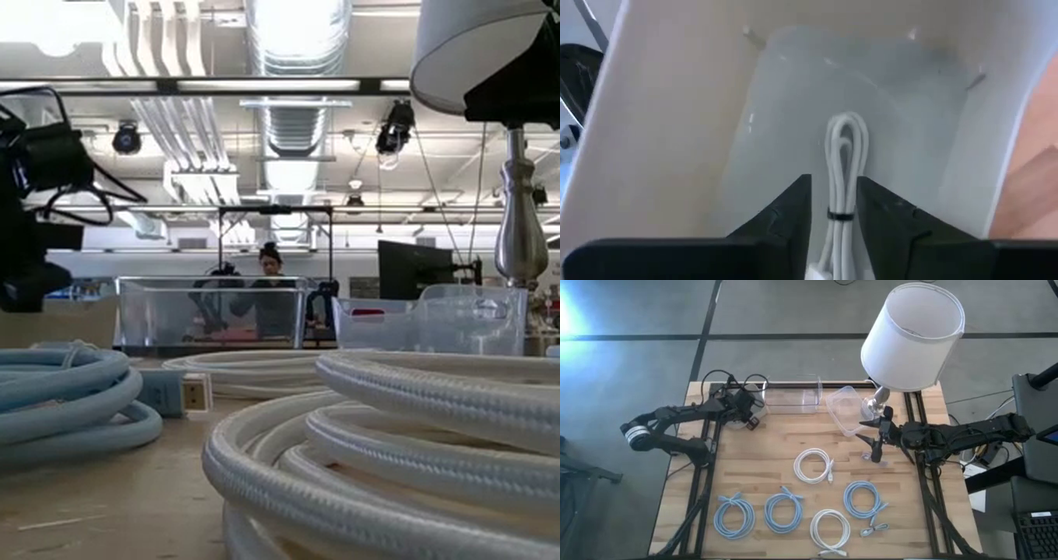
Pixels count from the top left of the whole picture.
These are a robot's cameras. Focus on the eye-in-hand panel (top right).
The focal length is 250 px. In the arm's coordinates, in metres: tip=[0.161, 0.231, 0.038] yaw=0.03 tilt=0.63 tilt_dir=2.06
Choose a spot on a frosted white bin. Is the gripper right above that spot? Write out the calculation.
Frosted white bin: at (676, 116)
Spot straight below the gripper: (845, 187)
Offset right in the image ≈ -0.085 m
Offset up in the image ≈ 0.038 m
Image right, in the arm's axes = (cos(yaw), sin(yaw)) = (cos(0.03), sin(0.03)) = (1.000, 0.030)
Image up, in the arm's axes = (-sin(yaw), cos(yaw)) = (-0.030, 1.000)
Move = offset right · image right + offset up · image up = -0.085 · (1.000, 0.030) + 0.038 · (-0.030, 1.000) = (-0.086, 0.035) m
New position = tip + move = (0.161, 0.231) + (-0.086, 0.035) = (0.075, 0.266) m
Distance to move = √((-0.086)² + 0.035²) = 0.093 m
Lined up (within 0.02 m)? 0.093 ≥ 0.02, so no
